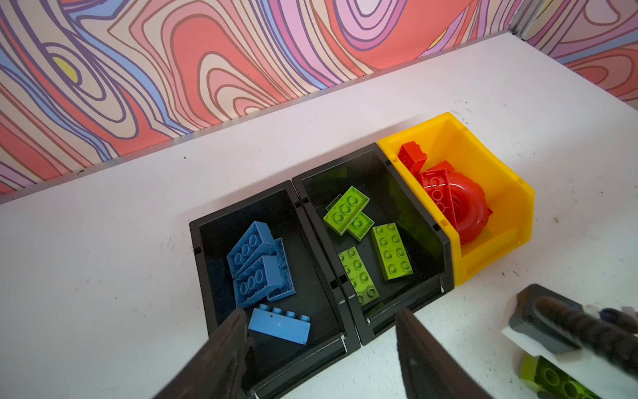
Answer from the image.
[request] Depth of point column 575, row 176 from the viewer? No need to be exact.
[reply] About 353 mm
[request] distance camera point column 115, row 48
No need to be exact.
[reply] About 314 mm
[request] Which is at less depth: point column 397, row 365 or point column 344, row 300?
[reply] Point column 344, row 300
[request] what depth is the blue bin located at column 242, row 203 at
No need to be exact.
[reply] About 256 mm
[request] How much distance separates the camera from point column 399, row 237? No need to be exact.
[reply] About 287 mm
